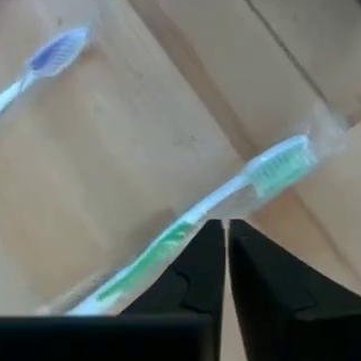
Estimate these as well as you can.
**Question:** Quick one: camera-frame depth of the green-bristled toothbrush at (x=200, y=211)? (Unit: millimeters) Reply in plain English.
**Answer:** The range from the camera to the green-bristled toothbrush at (x=200, y=211) is 182 mm.

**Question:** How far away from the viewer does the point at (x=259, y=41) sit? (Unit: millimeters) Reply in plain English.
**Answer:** The camera sees the point at (x=259, y=41) at a depth of 170 mm.

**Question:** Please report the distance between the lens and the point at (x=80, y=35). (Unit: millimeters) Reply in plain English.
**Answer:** Measured from the camera, the point at (x=80, y=35) is 188 mm away.

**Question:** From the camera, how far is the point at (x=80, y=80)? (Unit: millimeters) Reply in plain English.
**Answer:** The photo places the point at (x=80, y=80) at a depth of 191 mm.

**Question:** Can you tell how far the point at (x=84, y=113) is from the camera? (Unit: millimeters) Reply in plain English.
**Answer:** The distance between the camera and the point at (x=84, y=113) comes out to 192 mm.

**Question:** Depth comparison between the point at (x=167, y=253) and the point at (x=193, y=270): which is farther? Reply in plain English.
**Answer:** As for the point at (x=167, y=253) and the point at (x=193, y=270), the farther away is the point at (x=167, y=253).

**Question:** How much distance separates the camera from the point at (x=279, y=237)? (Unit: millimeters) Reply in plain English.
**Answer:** By my estimate, the point at (x=279, y=237) is 176 mm from the camera.

